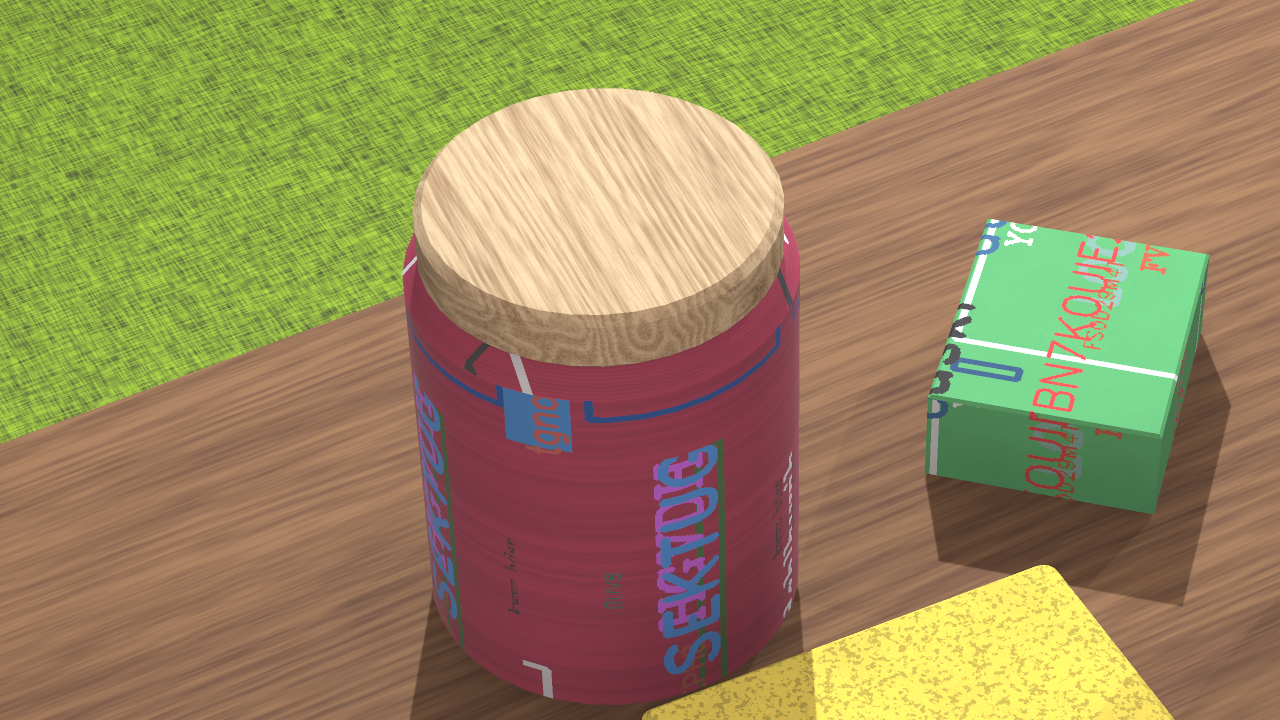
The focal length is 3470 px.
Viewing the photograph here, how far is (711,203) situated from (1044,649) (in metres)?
0.126

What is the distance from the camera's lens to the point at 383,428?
0.895 m

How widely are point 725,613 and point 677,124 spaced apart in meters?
0.114

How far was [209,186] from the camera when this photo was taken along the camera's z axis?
93.28 inches

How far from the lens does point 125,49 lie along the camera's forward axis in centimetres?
248.6

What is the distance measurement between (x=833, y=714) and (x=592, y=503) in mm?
71

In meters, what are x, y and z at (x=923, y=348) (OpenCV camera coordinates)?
(0.074, -0.003, 0.912)

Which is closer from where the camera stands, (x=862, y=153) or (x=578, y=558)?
(x=578, y=558)

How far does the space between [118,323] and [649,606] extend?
1515 mm

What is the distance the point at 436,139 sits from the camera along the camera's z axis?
7.875ft

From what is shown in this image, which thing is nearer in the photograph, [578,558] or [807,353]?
[578,558]

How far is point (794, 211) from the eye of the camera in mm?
955

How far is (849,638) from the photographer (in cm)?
78.5

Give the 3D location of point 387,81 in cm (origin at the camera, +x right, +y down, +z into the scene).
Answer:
(-17.8, -19.6, 245.0)

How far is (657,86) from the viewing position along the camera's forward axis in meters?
2.437

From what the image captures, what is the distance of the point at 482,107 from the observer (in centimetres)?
242.5

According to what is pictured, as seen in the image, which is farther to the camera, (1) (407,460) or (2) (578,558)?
(1) (407,460)
